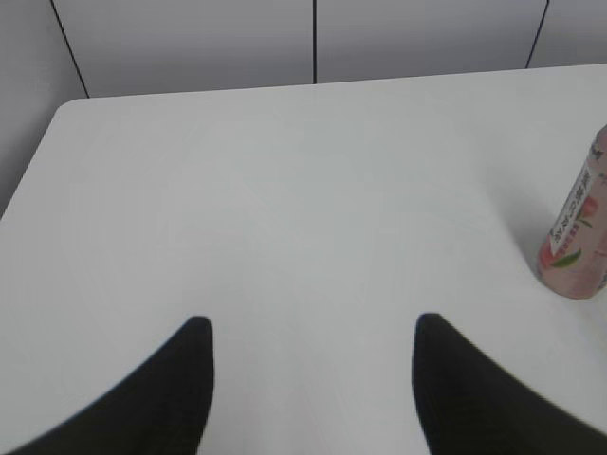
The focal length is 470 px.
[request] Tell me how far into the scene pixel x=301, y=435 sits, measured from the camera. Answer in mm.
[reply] 351
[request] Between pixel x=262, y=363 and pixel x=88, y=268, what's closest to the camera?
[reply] pixel x=262, y=363
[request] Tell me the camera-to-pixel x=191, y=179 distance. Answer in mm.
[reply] 588
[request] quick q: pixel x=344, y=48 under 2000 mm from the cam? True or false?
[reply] True
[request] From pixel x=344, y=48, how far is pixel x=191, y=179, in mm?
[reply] 408
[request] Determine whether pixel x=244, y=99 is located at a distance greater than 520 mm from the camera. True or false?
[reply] True
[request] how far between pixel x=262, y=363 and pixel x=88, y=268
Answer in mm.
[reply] 215
